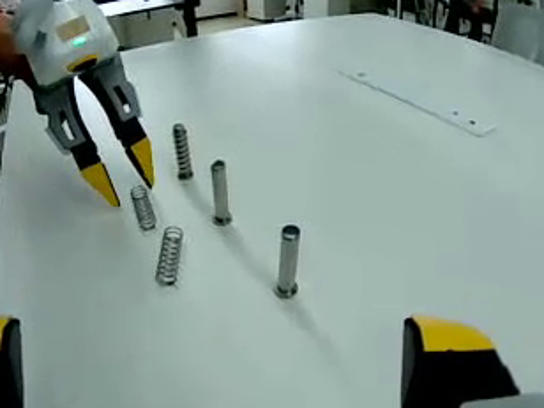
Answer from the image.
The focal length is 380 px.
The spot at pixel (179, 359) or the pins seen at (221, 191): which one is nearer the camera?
The spot at pixel (179, 359).

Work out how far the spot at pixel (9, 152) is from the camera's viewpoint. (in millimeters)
416 mm.

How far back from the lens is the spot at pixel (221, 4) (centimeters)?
462 cm.

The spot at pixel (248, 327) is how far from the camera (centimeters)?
24 cm.

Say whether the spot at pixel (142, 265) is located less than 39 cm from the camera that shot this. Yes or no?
Yes.

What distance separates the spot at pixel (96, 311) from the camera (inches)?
9 in.

